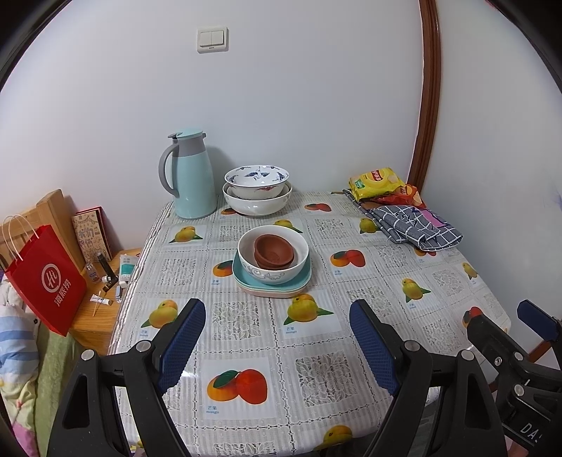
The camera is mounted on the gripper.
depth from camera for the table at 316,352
29.4 centimetres
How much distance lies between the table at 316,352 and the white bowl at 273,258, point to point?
18.1 centimetres
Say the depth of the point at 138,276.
39.3 centimetres
